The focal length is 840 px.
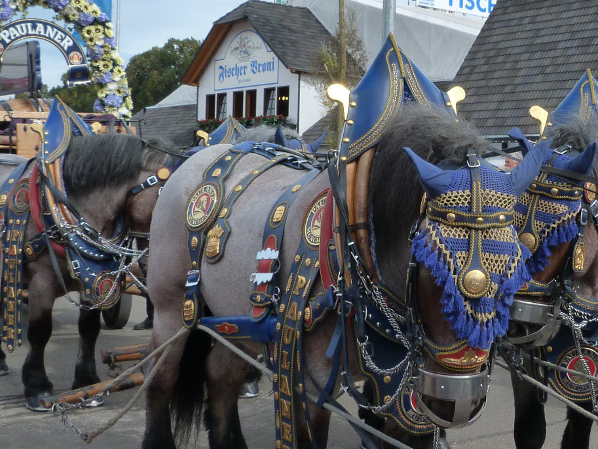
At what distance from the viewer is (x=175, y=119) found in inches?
1283

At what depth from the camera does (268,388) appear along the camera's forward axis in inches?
278

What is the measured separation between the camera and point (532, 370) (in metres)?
3.81

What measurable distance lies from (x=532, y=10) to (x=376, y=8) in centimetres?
1199

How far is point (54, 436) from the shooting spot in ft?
18.2

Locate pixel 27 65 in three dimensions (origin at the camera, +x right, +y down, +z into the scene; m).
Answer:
(-3.22, -1.92, 10.58)

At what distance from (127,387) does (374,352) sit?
12.8ft

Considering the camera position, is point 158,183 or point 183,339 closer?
point 183,339

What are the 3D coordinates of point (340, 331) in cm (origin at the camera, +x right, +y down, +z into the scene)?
(16, 39, 308)

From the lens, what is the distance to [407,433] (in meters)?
3.33

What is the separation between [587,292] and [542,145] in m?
0.90

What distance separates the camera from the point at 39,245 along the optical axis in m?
6.25

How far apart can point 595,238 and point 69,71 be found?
7.20 metres

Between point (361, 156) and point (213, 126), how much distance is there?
20.9m

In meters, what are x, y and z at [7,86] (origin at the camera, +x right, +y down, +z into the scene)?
(-3.75, -1.82, 11.54)

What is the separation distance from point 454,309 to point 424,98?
3.42ft

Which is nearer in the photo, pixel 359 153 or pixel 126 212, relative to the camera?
pixel 359 153

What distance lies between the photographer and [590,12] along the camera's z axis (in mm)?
16122

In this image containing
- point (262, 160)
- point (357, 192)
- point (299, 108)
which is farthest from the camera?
point (299, 108)

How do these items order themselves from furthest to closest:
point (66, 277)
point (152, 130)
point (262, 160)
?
point (152, 130), point (66, 277), point (262, 160)

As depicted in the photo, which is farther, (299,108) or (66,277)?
(299,108)

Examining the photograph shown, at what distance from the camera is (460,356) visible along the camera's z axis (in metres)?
2.61

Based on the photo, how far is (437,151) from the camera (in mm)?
2874
